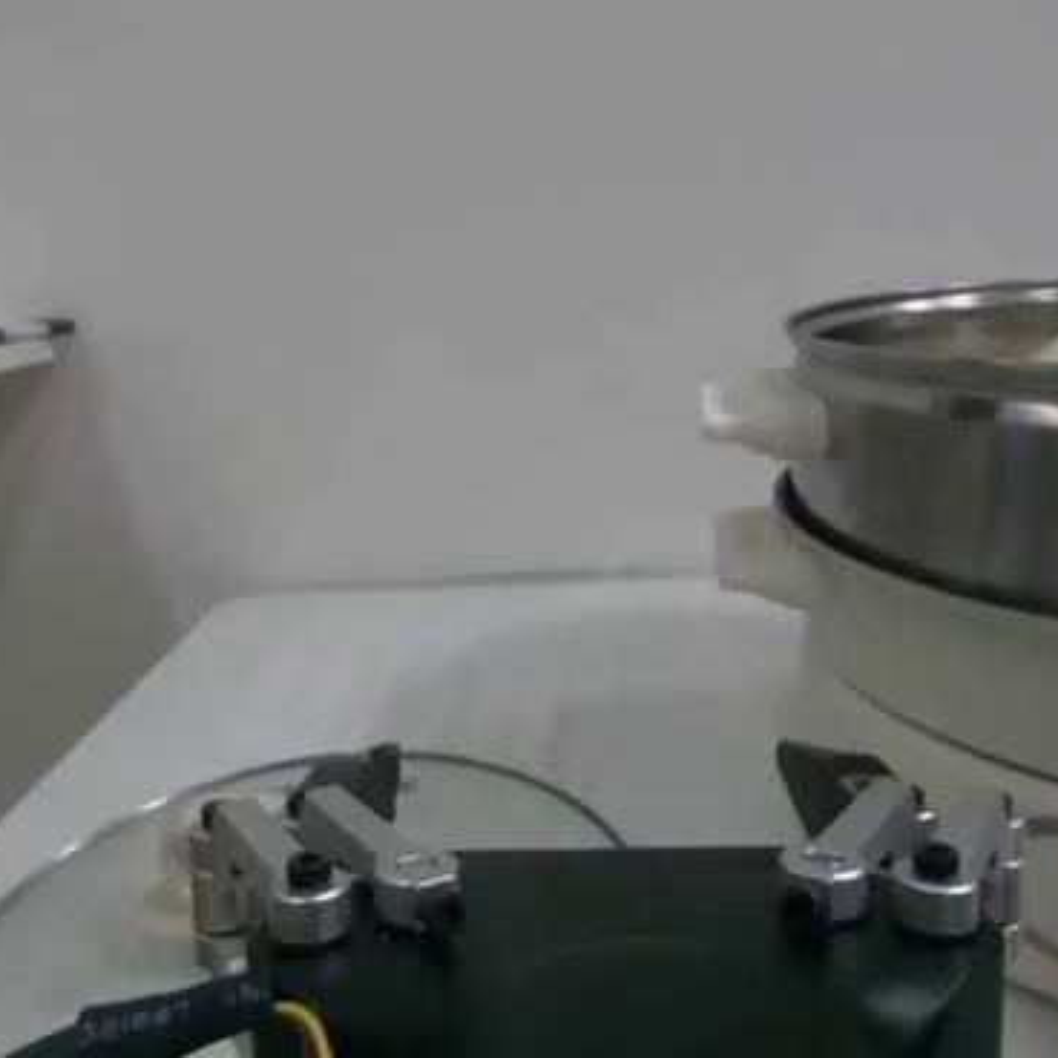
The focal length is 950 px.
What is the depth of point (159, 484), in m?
0.736
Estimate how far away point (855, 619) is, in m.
0.337
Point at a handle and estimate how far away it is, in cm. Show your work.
Position in the image: (760, 409)
Endpoints: (702, 415), (826, 415)
Size in pixels = 826 - 702 = 124 px
Physical size ≈ 4.5 cm
Distance from the camera = focal length × physical size / size in pixels = 950 × 4.5 / 124 = 34.5 cm
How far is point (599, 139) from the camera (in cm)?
63.7
